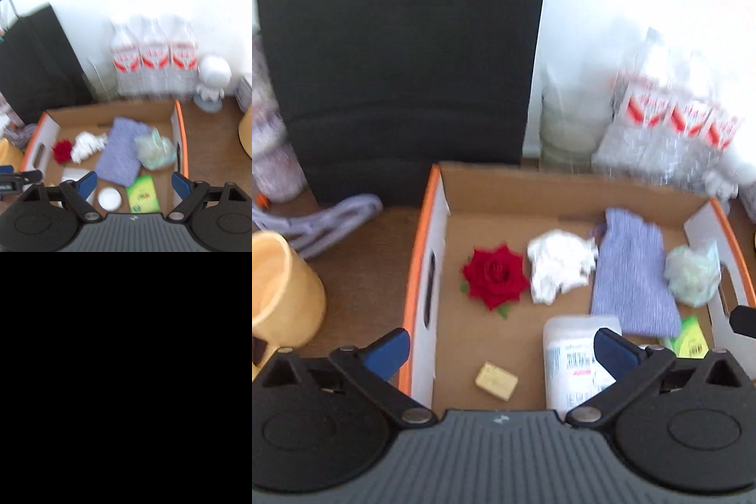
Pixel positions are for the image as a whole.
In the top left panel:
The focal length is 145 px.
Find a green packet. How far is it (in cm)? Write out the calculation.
Position in the image: (143, 194)
Endpoints: (127, 198), (156, 192)
Size in the image = sqrt((156 - 127)^2 + (198 - 192)^2) = 30 px
Actual size: about 4.9 cm
Depth = focal length * actual size / size in the image = 145 * 4.9 / 30 = 23.7 cm
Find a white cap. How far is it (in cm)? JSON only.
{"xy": [110, 198], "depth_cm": 24.0}
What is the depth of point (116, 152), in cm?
28.3
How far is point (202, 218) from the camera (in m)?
0.051
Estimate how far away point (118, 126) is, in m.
0.315
